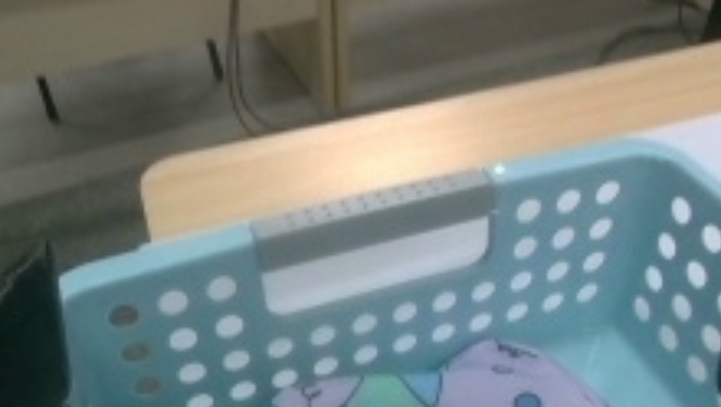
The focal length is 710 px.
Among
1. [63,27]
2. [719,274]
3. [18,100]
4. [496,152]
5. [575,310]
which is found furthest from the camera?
[18,100]

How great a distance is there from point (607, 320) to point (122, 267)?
0.619ft

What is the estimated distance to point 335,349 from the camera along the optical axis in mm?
246

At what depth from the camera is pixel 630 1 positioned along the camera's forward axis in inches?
81.99

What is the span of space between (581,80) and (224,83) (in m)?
1.360

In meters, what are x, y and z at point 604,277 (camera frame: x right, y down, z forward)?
(0.092, 0.028, 0.273)

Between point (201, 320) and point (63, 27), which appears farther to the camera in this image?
point (63, 27)

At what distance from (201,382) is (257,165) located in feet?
0.658

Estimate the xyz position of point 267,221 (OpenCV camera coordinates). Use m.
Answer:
(-0.029, 0.006, 0.219)

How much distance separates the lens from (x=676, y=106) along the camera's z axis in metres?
0.465

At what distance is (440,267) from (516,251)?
0.124 ft

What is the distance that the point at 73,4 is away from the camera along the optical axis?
4.089ft

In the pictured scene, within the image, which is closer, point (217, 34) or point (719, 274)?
point (719, 274)

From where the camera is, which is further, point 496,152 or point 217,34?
point 217,34

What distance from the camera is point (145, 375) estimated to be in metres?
0.221

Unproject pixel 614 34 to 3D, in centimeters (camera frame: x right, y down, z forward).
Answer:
(67.2, -44.8, 193.6)

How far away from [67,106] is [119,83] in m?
0.143

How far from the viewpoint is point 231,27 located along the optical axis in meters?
1.398

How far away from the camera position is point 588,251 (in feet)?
0.863

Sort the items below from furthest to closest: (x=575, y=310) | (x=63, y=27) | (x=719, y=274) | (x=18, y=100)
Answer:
1. (x=18, y=100)
2. (x=63, y=27)
3. (x=575, y=310)
4. (x=719, y=274)

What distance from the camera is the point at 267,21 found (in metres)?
1.437

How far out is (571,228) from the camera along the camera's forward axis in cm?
25.4

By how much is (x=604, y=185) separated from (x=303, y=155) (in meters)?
0.211
